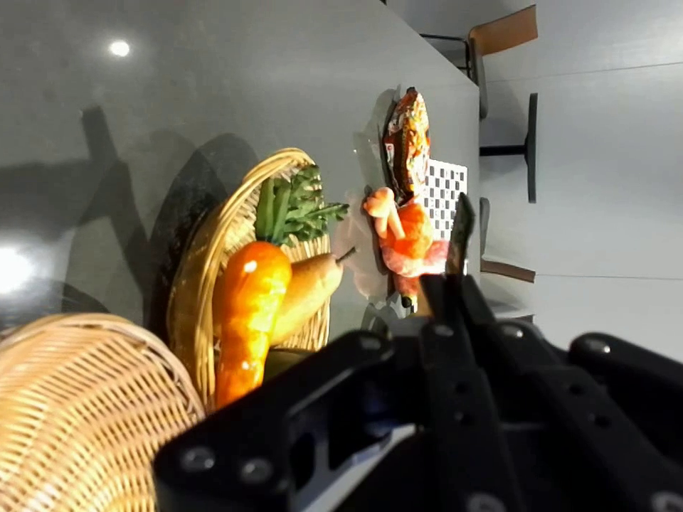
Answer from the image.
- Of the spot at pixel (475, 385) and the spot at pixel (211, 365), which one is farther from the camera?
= spot at pixel (211, 365)
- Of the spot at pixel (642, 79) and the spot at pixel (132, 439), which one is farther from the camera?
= spot at pixel (642, 79)
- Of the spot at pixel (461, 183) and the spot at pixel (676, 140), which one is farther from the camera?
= spot at pixel (676, 140)
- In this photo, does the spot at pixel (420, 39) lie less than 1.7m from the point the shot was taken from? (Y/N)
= Y
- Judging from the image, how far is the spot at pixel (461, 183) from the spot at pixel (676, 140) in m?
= 2.351
